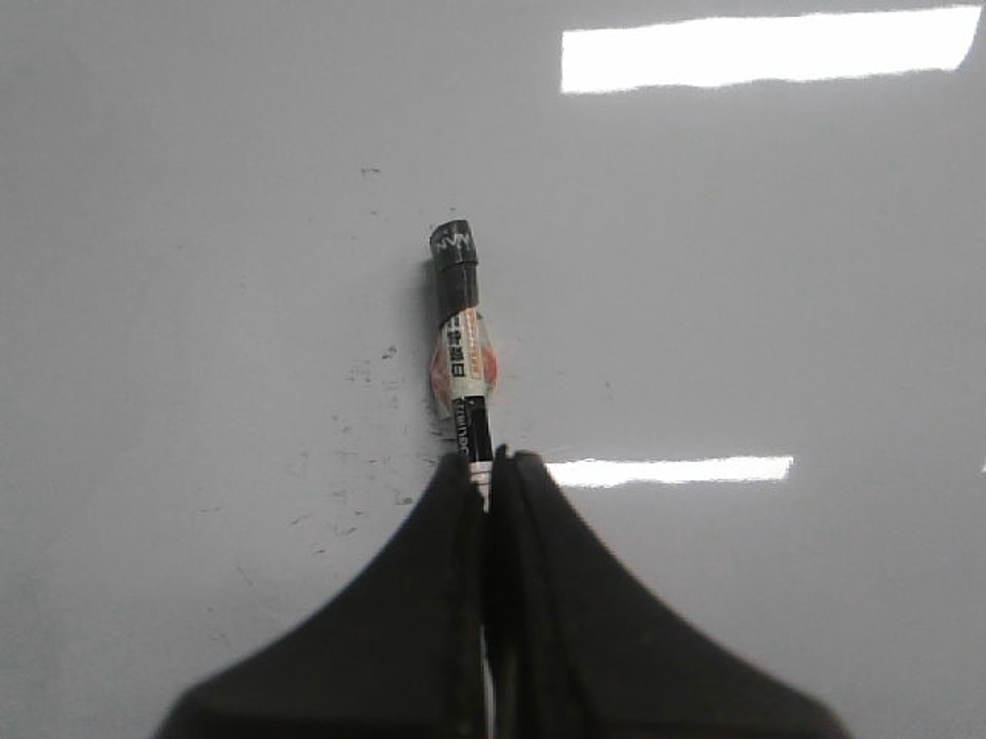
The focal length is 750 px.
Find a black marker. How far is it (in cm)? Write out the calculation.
Position in the image: (467, 361)
Edge pixels: (438, 363), (490, 354)
Apparent span = sqrt((490 - 438)^2 + (363 - 354)^2) = 53 px
True span: about 2.3 cm
Distance = focal length * true span / apparent span = 750 * 2.3 / 53 = 32.5 cm
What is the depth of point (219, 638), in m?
0.323
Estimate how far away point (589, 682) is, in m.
0.061
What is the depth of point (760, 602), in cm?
32.6
